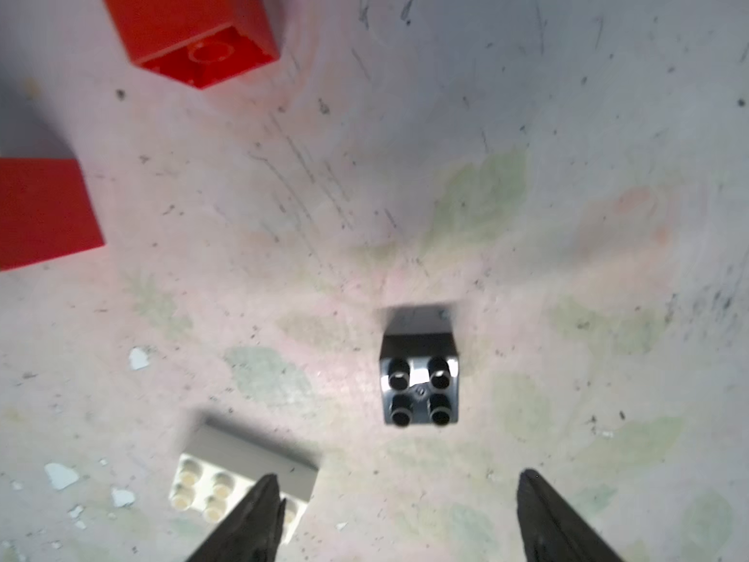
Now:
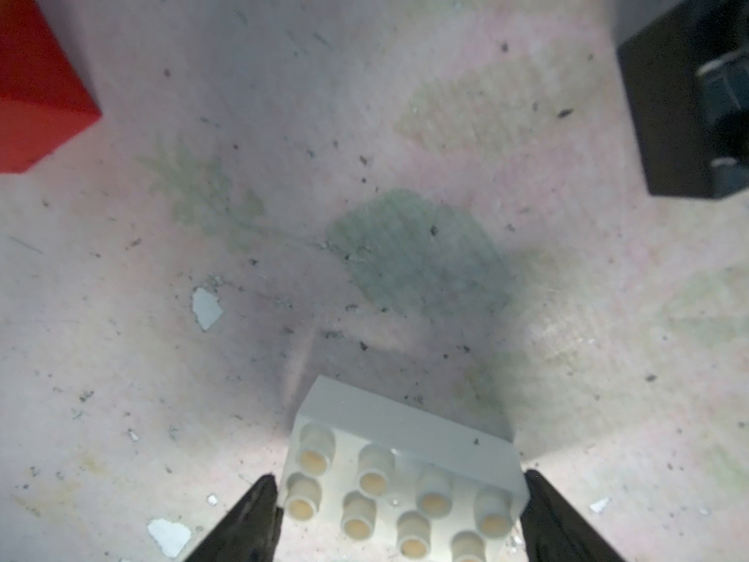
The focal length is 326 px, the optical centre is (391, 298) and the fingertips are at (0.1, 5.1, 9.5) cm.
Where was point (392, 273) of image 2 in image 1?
[256, 382]
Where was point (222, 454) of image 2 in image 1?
[121, 438]
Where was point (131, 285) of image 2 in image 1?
[90, 329]
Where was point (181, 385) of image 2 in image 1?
[105, 392]
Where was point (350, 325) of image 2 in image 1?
[226, 398]
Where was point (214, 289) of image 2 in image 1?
[147, 351]
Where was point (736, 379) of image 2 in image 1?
[414, 484]
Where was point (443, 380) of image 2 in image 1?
[272, 441]
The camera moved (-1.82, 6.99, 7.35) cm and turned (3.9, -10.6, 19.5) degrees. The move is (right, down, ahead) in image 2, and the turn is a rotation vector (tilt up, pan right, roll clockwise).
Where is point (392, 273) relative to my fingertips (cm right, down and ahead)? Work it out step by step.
Same point in image 1: (256, 382)
Lens distortion: small
With the camera's turn undone = (256, 382) rotated by (-3.9, 10.6, -19.5) degrees = (357, 431)
Disparity in y = 431 - 273 = 158 px
Pixels from centre = 431 - 298 = 133 px
Depth = (focal length * move down - pixels from centre * move ahead) / disparity = (326 * 6.99 - 133 * 7.35) / 158 = (2278.74 - 977.55) / 158 = 1301.19 / 158 = 8.2 cm
Right of the camera = (x - centre x) * depth / focal length = (392 - 391) * 8.2 / 326 = 0.0 cm
Down from the camera = (y - centre y) * depth / focal length = (273 - 298) * 8.2 / 326 = -0.6 cm
From the fingertips = (right, down, depth) - fingertips = (0.0, -0.6, 8.2) - (0.1, 5.1, 9.5) = (-0.1, -5.7, -1.3) cm
Is that point where the fingertips would close? no
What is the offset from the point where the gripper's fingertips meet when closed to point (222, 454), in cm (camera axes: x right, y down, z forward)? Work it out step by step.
Same point in image 1: (121, 438)
Lens distortion: small
With the camera's turn undone = (121, 438) rotated by (-3.9, 10.6, -19.5) degrees = (259, 515)
Disparity in y = 515 - 454 = 61 px
Pixels from centre = 515 - 298 = 217 px
Depth = (focal length * move down - pixels from centre * move ahead) / disparity = (326 * 6.99 - 217 * 7.35) / 61 = (2278.74 - 1594.95) / 61 = 683.79 / 61 = 11.2 cm
Right of the camera ~ -5.8 cm
Down from the camera ~ 5.0 cm
From the fingertips = (right, down, depth) - fingertips = (-5.8, 5.0, 11.2) - (0.1, 5.1, 9.5) = (-5.9, -0.1, 1.7) cm
Is that point where the fingertips would close? no
